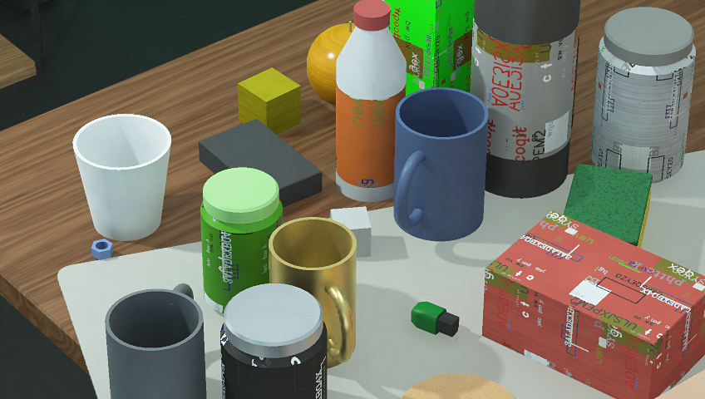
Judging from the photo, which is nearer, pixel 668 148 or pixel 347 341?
pixel 347 341

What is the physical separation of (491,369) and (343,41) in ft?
1.287

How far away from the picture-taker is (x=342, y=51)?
1891 millimetres

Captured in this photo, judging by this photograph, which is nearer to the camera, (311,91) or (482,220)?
(482,220)

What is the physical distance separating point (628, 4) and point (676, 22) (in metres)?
0.295

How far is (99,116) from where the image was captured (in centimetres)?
205.1

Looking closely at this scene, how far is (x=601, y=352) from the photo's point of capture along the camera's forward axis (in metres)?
1.723

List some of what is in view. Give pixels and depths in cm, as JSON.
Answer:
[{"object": "bottle", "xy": [368, 105], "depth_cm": 188.9}, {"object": "nut", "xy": [101, 249], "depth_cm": 187.3}]

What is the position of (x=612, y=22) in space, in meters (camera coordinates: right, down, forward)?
(0.220, -0.149, 1.921)

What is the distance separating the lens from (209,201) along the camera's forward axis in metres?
1.760

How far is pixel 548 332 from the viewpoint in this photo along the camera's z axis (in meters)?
1.750

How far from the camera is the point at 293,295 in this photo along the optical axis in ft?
5.516

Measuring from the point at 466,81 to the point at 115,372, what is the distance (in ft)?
1.589

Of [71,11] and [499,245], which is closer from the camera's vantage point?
[499,245]

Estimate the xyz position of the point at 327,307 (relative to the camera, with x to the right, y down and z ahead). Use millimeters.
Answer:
(-19, 82, 1730)

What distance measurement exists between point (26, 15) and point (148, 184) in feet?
5.563

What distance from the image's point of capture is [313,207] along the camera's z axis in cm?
194.1

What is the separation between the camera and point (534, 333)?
5.774ft
